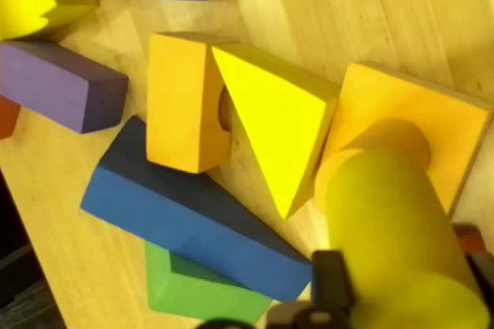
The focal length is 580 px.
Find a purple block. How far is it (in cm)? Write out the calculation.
Position in the image: (56, 82)
Endpoints: (45, 116), (74, 52)
Apparent size = sqrt((74 - 45)**2 + (116 - 52)**2) = 70 px
Real size ~ 4.8 cm
Depth = focal length * real size / apparent size = 580 * 4.8 / 70 = 39.8 cm
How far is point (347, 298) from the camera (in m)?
0.14
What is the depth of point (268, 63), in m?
0.32
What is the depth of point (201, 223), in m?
0.36
